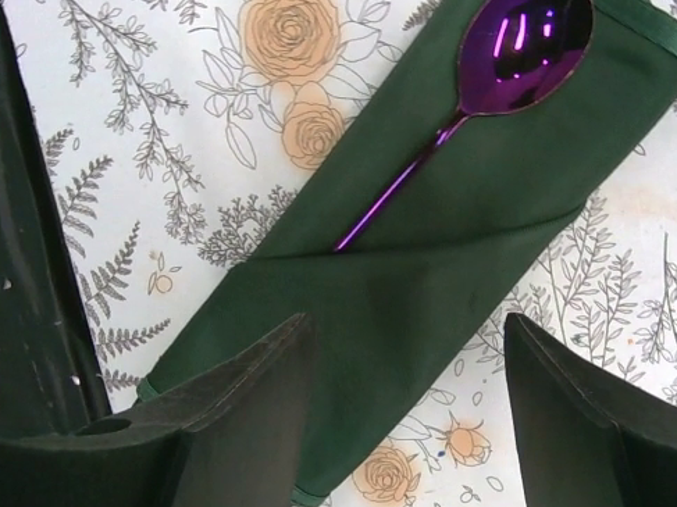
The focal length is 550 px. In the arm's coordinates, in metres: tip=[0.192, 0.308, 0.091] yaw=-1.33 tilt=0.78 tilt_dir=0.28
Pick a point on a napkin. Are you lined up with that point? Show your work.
Napkin: pixel (395, 304)
Spot straight below the gripper: (416, 294)
Error right in the image ≈ -0.007 m
Error up in the image ≈ -0.004 m
Image right, in the arm's axes = (cos(yaw), sin(yaw)) = (cos(-1.33), sin(-1.33)) = (0.238, -0.971)
Image up, in the arm's axes = (-sin(yaw), cos(yaw)) = (0.971, 0.238)
Move = error right · image right + error up · image up = -0.007 · (0.238, -0.971) + (-0.004) · (0.971, 0.238) = (-0.006, 0.006) m
Goal = tip + move = (0.192, 0.308) + (-0.006, 0.006) = (0.186, 0.314) m
Length of the move = √((-0.006)² + 0.006²) = 0.008 m
Lined up (within 0.02 m)? 0.008 < 0.02, so yes
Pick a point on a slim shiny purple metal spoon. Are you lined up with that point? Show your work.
Slim shiny purple metal spoon: pixel (526, 42)
Spot straight below the gripper: (416, 294)
Error right in the image ≈ 0.038 m
Error up in the image ≈ 0.087 m
Image right, in the arm's axes = (cos(yaw), sin(yaw)) = (cos(-1.33), sin(-1.33)) = (0.238, -0.971)
Image up, in the arm's axes = (-sin(yaw), cos(yaw)) = (0.971, 0.238)
Move = error right · image right + error up · image up = 0.038 · (0.238, -0.971) + 0.087 · (0.971, 0.238) = (0.094, -0.016) m
Goal = tip + move = (0.192, 0.308) + (0.094, -0.016) = (0.286, 0.292) m
Length of the move = √(0.094² + (-0.016)²) = 0.095 m
Lined up (within 0.02 m)? 0.095 ≥ 0.02, so no
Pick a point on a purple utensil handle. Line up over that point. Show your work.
Purple utensil handle: pixel (460, 117)
Spot straight below the gripper: (416, 294)
Error right in the image ≈ 0.016 m
Error up in the image ≈ 0.064 m
Image right, in the arm's axes = (cos(yaw), sin(yaw)) = (cos(-1.33), sin(-1.33)) = (0.238, -0.971)
Image up, in the arm's axes = (-sin(yaw), cos(yaw)) = (0.971, 0.238)
Move = error right · image right + error up · image up = 0.016 · (0.238, -0.971) + 0.064 · (0.971, 0.238) = (0.066, 0.000) m
Goal = tip + move = (0.192, 0.308) + (0.066, 0.000) = (0.258, 0.308) m
Length of the move = √(0.066² + 0.000²) = 0.066 m
Lined up already (within 0.02 m)? 0.066 ≥ 0.02, so no
